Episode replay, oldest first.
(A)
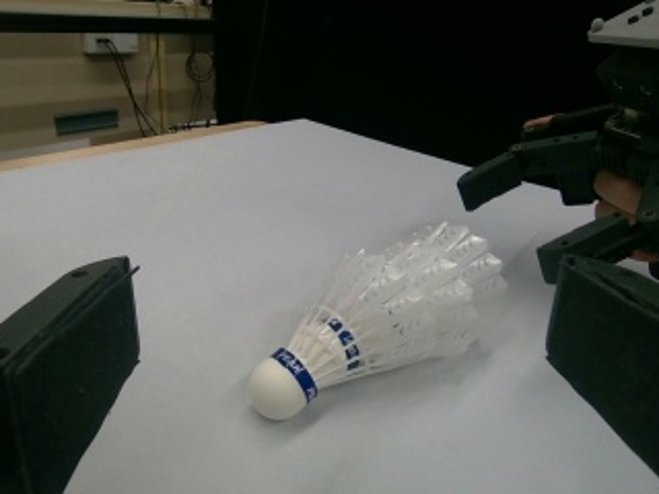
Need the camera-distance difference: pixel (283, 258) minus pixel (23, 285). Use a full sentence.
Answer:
The camera's distance to pixel (283, 258) is greater than its distance to pixel (23, 285) by 6.1 cm.
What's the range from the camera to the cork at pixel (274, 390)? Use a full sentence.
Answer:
The cork at pixel (274, 390) appears at a camera distance of 18.0 cm.
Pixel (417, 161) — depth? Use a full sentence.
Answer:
Relative to the camera, pixel (417, 161) sits at a depth of 54.3 cm.
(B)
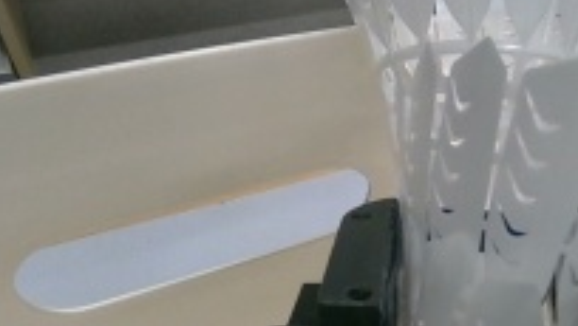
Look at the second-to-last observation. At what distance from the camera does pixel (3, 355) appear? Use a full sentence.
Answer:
Pixel (3, 355) sits 5.8 cm from the camera.
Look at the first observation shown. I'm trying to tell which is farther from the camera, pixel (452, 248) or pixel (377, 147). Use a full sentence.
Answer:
For pixel (452, 248) versus pixel (377, 147), the deeper object is pixel (377, 147).
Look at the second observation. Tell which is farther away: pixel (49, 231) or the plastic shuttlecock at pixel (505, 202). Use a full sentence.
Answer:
Checking pixel (49, 231) against the plastic shuttlecock at pixel (505, 202), the farther from the camera turns out to be pixel (49, 231).
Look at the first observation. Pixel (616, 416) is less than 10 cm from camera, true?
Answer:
yes
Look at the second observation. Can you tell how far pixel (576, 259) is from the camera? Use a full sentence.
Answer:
From the lens, pixel (576, 259) is about 7.5 cm away.
